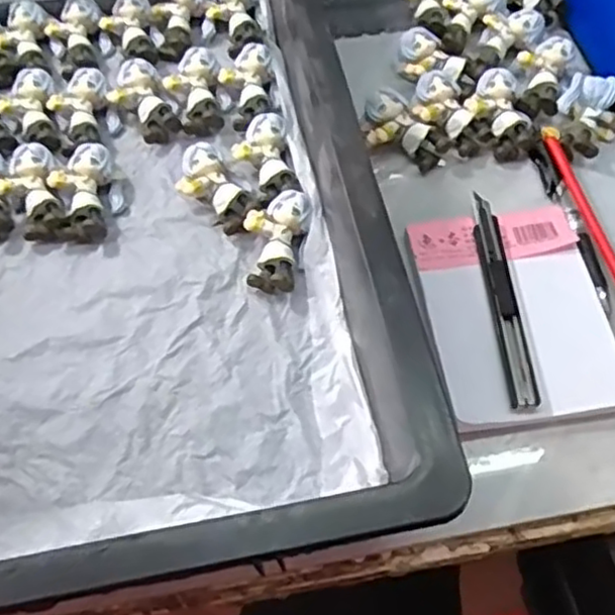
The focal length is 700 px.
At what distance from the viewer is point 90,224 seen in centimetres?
43.2

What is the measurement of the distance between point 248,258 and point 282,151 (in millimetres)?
73

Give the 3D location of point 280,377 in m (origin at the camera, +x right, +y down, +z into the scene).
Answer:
(-0.015, 0.038, 0.379)

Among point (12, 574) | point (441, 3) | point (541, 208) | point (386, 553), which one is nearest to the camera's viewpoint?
point (12, 574)

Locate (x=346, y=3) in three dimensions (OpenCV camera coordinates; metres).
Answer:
(0.031, -0.237, 0.550)

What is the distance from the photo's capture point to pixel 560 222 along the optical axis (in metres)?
0.42

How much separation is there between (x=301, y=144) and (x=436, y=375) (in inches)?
6.63

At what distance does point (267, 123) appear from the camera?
43.9cm

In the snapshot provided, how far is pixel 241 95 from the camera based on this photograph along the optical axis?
47.3 cm

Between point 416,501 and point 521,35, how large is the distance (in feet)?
1.20

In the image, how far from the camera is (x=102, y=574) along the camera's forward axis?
0.828 ft

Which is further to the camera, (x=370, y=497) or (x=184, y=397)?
(x=184, y=397)

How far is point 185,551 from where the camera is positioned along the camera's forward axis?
25.6 cm

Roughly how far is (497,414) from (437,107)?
0.21 m

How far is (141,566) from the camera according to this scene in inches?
10.00

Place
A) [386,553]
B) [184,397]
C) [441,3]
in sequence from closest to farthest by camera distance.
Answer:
[386,553] < [184,397] < [441,3]

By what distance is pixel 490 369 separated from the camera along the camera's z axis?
0.37 meters

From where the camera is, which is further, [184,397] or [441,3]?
[441,3]

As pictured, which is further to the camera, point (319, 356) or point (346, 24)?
point (346, 24)

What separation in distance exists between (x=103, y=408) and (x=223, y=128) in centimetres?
20.4

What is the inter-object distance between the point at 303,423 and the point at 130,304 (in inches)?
5.04

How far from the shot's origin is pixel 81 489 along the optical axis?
0.36 m

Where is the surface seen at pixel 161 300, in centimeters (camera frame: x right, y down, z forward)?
(-8.5, -0.4, 41.0)
